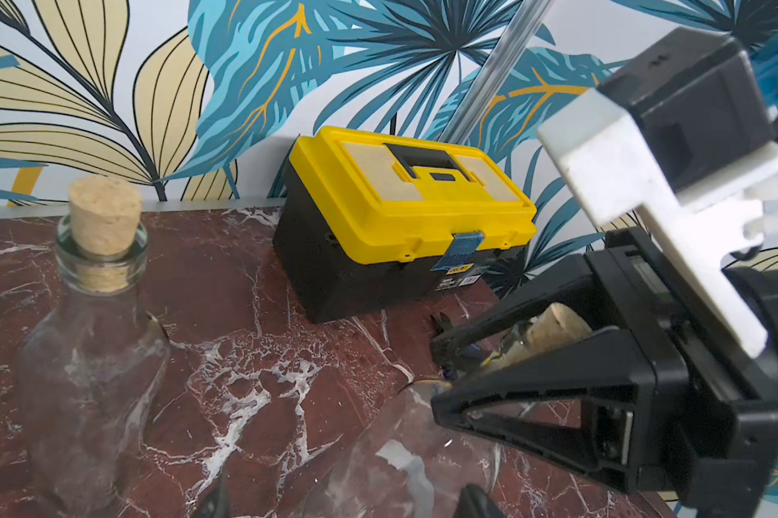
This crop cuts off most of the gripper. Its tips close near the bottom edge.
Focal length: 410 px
How far apart sideways are the gripper tips and the bottle at (94, 353), and in what direction?
A) right 10.4 cm
B) left 10.4 cm
-> B
Measure the sideways offset of the yellow-lidded black toolbox at (403, 212) from the jaws.
A) left 6.2 cm
B) right 6.2 cm
-> B
Find the distance between the bottle at (94, 353) and the camera.
A) 75.3 cm
B) 158.9 cm
C) 16.9 cm
D) 35.7 cm
-> C
Approach-axis distance from fingertips to the yellow-lidded black toolbox at (403, 212), please.
A) 17.4 cm
B) 8.9 cm
C) 34.1 cm
-> C
